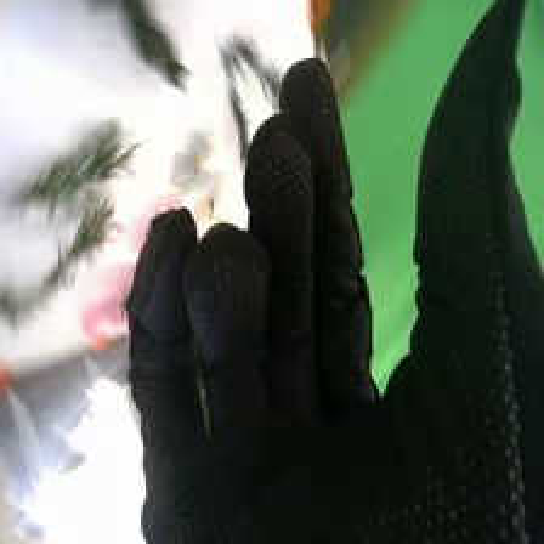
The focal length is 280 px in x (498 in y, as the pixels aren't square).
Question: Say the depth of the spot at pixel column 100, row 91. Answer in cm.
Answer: about 15.6 centimetres

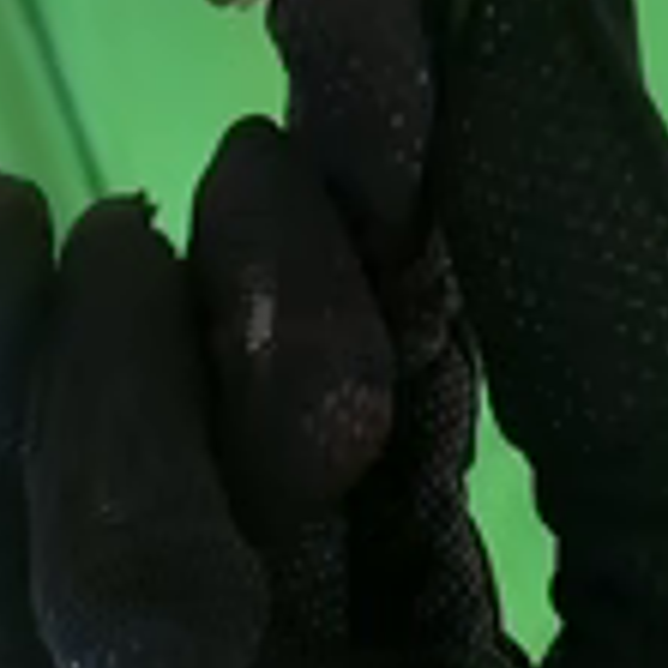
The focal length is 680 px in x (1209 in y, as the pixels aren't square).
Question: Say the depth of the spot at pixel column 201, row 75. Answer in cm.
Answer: about 124.9 centimetres

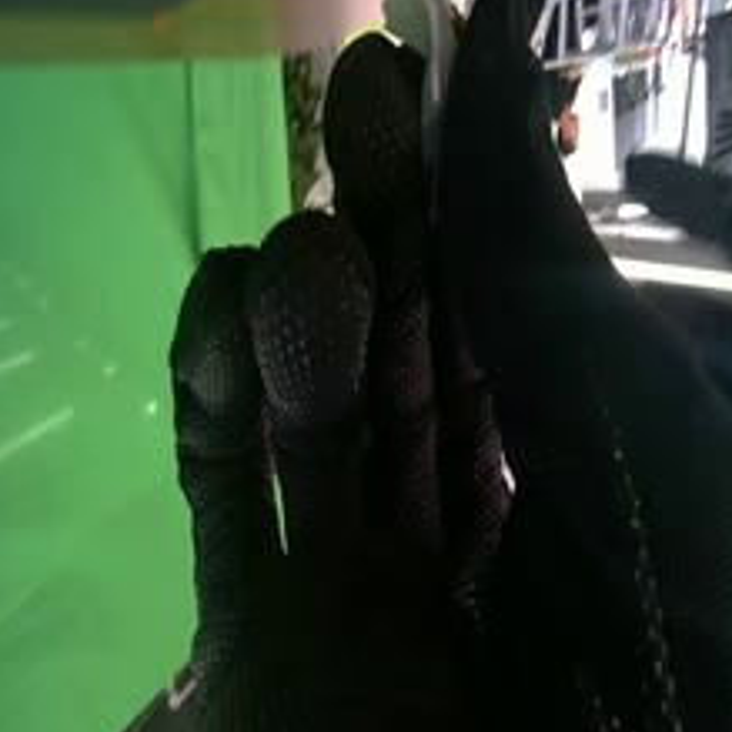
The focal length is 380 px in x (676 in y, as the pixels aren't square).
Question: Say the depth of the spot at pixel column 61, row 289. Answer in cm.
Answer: about 95.4 centimetres

